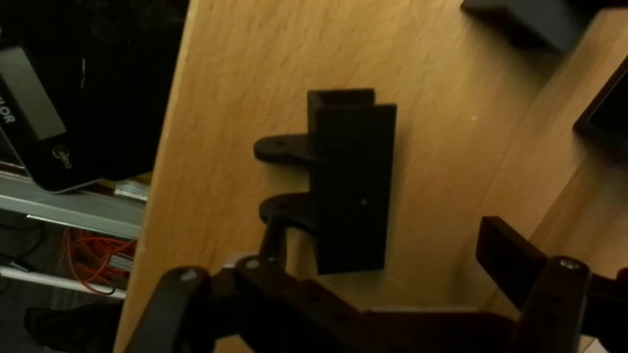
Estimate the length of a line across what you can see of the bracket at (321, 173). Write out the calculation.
Actual span ≈ 7.3 cm
Endpoints: (315, 255), (328, 90)
Apparent span = √((328 - 315)² + (255 - 90)²) = 166 px
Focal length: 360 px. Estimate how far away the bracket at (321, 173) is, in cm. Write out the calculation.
Distance = focal length × actual span / apparent span = 360 × 7.3 / 166 = 15.8 cm
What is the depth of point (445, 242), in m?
0.211
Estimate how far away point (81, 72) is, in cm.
25.5
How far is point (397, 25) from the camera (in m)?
0.158
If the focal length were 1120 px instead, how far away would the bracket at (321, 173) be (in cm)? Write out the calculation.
Distance = focal length × actual span / apparent span = 1120 × 7.3 / 166 = 49.3 cm
